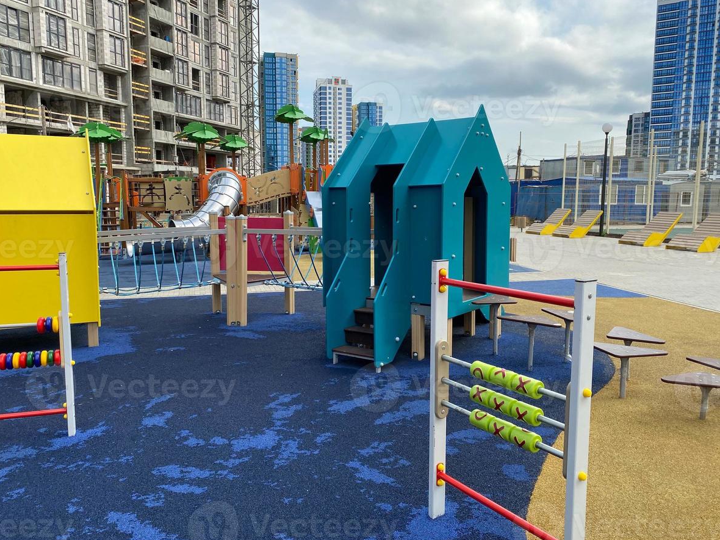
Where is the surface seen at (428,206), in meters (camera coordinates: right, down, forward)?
(0.69, -0.64, 5.55)

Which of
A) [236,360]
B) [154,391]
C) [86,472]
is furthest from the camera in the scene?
[236,360]

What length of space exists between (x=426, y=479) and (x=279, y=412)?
1.53m

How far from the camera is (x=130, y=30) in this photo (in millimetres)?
39254

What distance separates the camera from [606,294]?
977 centimetres

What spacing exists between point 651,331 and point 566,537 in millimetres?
5541

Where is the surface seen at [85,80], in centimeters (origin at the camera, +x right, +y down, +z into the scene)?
(-1763, -1218, 3533)

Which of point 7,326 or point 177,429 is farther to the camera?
point 7,326

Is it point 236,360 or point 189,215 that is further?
point 189,215

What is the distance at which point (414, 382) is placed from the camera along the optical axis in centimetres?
516

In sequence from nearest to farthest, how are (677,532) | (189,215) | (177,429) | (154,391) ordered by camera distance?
(677,532) < (177,429) < (154,391) < (189,215)

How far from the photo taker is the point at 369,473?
11.1 feet

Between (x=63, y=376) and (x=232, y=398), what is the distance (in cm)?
192

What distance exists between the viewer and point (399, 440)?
12.7 feet

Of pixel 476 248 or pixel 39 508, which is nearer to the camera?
pixel 39 508

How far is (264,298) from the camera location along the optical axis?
32.6ft

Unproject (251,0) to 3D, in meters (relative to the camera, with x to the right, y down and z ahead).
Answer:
(-10.18, -25.32, 51.56)

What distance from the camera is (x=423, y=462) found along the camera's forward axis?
3.55 metres

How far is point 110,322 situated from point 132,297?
2174 mm

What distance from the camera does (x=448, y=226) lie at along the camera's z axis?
5501 mm

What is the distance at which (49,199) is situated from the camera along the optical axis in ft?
20.8

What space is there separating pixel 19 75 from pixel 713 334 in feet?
119

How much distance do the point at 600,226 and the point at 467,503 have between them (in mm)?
23831
